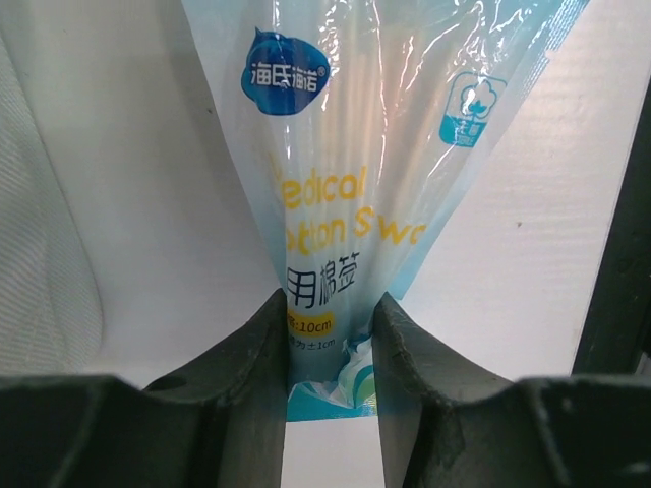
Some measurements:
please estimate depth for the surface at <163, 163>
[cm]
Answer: 14.5
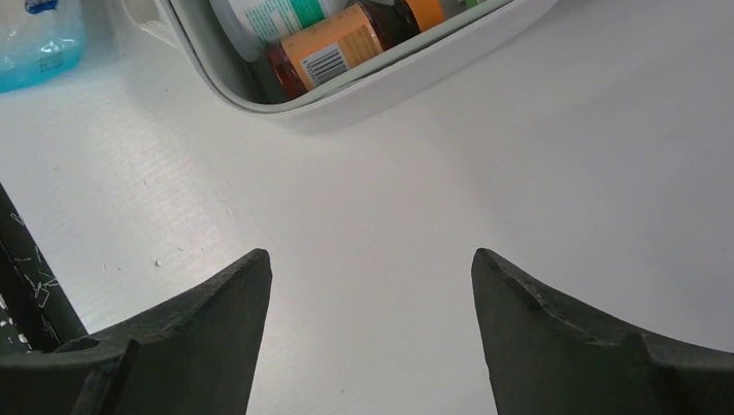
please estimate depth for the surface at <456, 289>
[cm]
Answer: 29.3
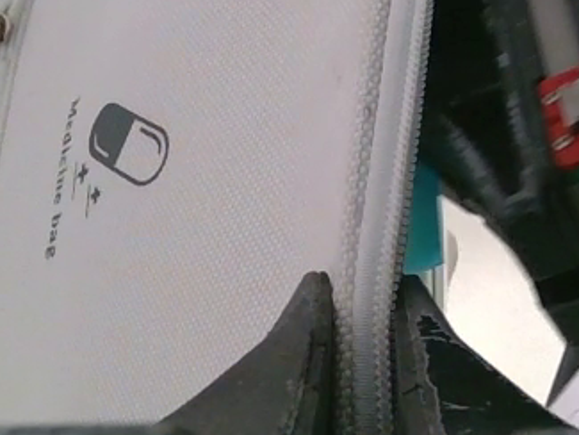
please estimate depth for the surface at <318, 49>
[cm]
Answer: 15.5
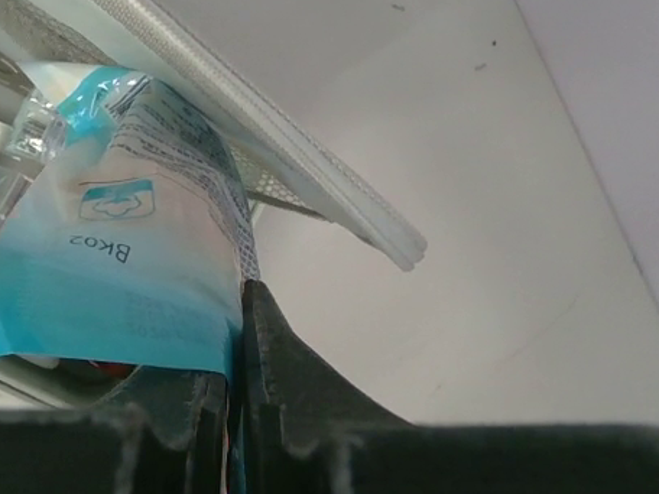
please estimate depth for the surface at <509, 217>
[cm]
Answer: 59.6
